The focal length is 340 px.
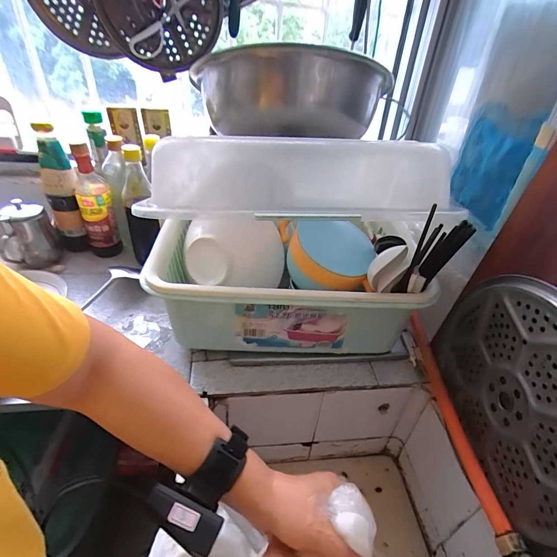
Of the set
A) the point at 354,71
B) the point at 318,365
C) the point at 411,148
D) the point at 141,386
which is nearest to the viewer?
the point at 141,386

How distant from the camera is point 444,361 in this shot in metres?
0.51

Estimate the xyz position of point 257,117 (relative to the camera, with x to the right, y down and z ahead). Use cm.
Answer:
(-3.2, -24.8, 52.6)

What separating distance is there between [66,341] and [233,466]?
182mm

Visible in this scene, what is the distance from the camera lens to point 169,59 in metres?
0.63

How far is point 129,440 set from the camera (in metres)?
0.32

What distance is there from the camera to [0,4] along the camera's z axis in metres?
0.64

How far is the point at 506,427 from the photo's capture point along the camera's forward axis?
382mm

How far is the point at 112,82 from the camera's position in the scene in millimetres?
716

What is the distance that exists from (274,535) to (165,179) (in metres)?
0.40

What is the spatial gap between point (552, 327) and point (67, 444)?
0.94 metres

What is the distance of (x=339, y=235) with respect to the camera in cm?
55.0

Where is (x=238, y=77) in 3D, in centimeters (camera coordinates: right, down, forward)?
(-5.9, -29.6, 50.3)

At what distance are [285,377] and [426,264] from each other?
27.5 cm

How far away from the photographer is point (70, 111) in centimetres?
72.9

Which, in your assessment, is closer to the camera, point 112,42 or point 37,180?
point 112,42

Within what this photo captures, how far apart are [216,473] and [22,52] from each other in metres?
0.84

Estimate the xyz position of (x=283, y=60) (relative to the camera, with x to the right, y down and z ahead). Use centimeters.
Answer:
(0.7, -29.3, 45.6)

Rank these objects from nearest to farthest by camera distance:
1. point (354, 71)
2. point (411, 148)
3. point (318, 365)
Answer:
point (411, 148)
point (354, 71)
point (318, 365)

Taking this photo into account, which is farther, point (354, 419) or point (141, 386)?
point (354, 419)

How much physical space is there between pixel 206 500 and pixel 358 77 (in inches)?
21.71

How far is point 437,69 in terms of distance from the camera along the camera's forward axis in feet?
2.27

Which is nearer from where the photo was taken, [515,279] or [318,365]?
[515,279]
